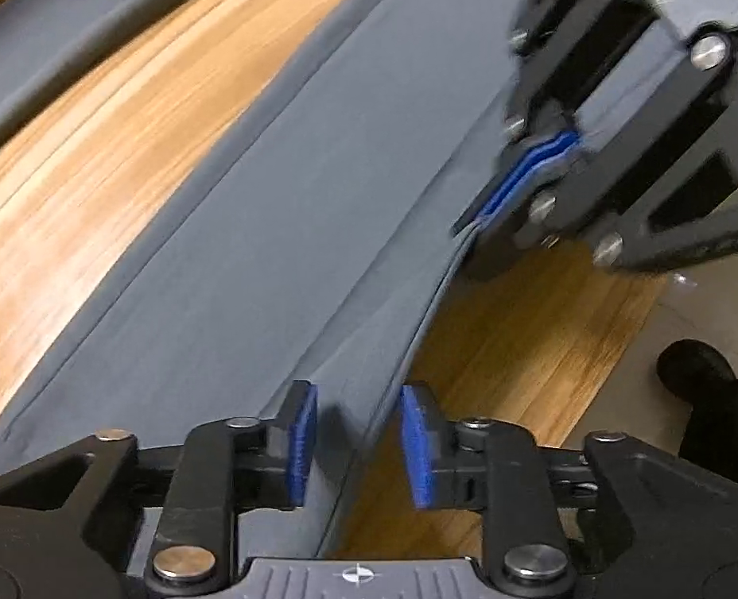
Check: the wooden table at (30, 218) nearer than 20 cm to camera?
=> nope
